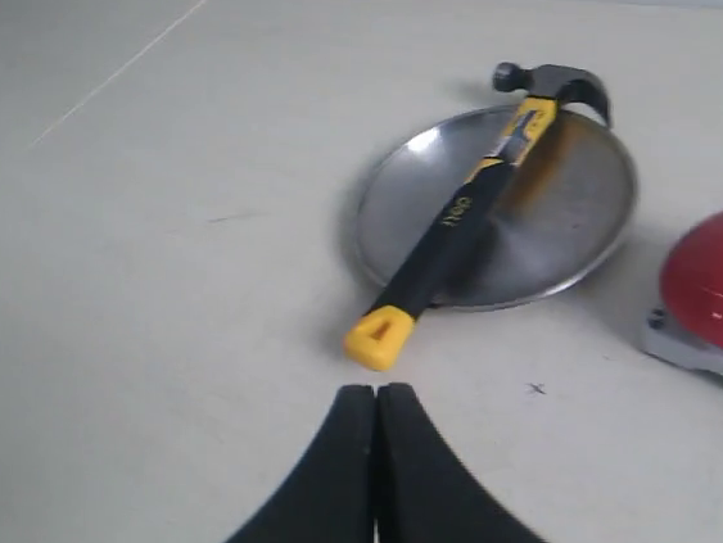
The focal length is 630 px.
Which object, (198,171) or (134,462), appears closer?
(134,462)

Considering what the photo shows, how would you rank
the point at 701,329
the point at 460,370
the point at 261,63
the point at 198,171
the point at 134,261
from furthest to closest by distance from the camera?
1. the point at 261,63
2. the point at 198,171
3. the point at 134,261
4. the point at 460,370
5. the point at 701,329

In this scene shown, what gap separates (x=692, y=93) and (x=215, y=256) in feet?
1.305

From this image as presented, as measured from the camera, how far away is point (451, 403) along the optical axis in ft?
1.242

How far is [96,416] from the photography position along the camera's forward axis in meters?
0.467

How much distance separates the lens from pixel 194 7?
878 mm

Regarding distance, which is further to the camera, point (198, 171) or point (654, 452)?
point (198, 171)

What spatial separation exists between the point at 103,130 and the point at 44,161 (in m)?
0.075

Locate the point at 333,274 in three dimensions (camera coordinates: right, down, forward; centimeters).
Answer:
(-2.1, 0.2, 47.7)

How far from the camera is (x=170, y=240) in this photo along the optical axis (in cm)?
56.9

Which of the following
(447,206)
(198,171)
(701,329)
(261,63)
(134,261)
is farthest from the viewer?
(261,63)

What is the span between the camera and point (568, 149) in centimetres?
46.4

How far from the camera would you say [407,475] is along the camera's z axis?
0.280 ft

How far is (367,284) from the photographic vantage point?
18.09 inches

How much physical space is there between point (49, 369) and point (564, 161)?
0.432 m

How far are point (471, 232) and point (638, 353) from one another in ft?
0.401

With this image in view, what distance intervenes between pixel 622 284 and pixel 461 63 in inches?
11.75

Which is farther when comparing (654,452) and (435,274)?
(435,274)

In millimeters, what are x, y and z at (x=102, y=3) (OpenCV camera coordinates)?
(-407, -422, 997)

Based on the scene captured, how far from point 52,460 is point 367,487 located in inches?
17.31

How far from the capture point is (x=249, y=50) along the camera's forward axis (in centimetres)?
74.7

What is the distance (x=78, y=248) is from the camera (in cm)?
60.7

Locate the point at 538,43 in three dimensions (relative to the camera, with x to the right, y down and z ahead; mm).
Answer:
(163, -210, 578)
